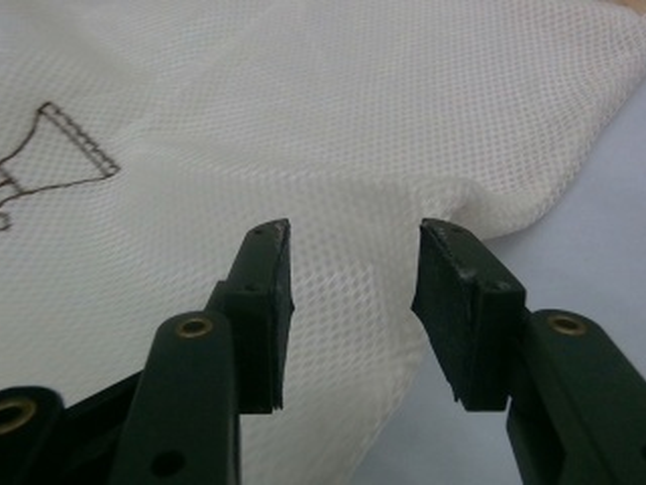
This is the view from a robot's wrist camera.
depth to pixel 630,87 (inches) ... 8.5
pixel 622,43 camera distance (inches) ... 9.0
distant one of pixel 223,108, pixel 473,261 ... pixel 223,108
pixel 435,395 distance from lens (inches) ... 6.2
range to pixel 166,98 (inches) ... 10.0
